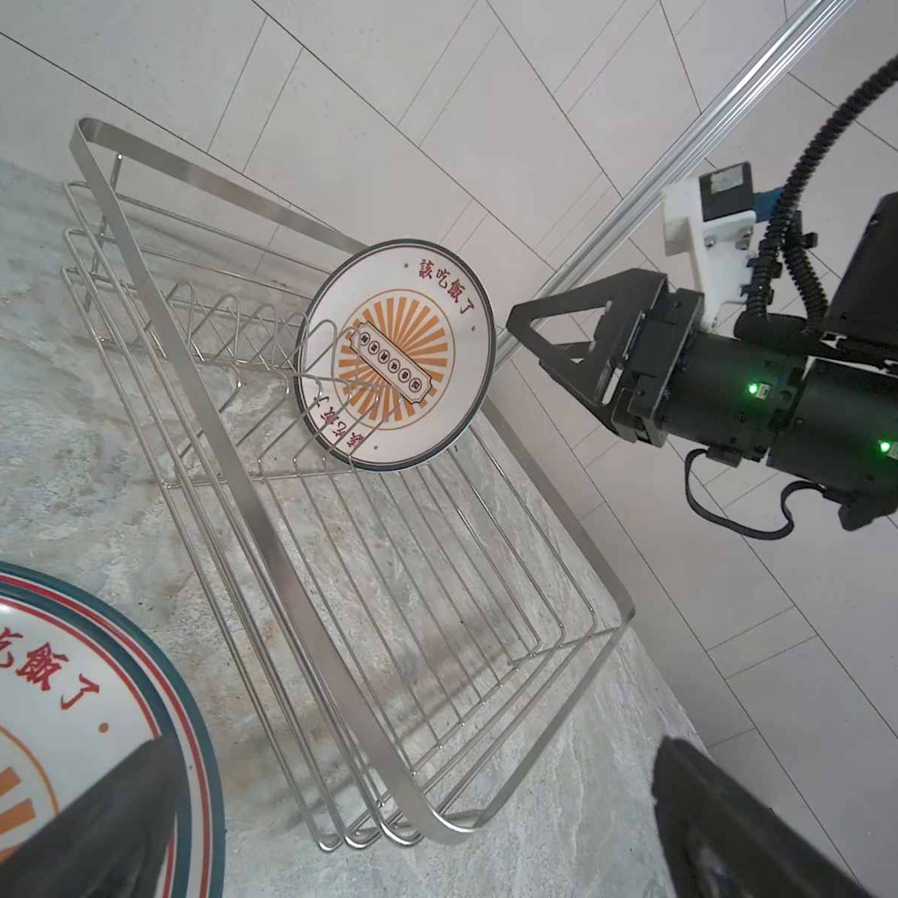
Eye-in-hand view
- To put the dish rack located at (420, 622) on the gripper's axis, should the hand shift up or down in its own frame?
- down
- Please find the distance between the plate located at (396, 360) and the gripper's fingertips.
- approx. 35.2 centimetres
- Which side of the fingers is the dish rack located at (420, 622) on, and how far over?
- 0.9 centimetres right
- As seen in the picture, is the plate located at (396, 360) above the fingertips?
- yes
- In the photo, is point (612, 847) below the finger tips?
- yes
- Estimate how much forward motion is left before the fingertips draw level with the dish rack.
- approx. 25.0 centimetres
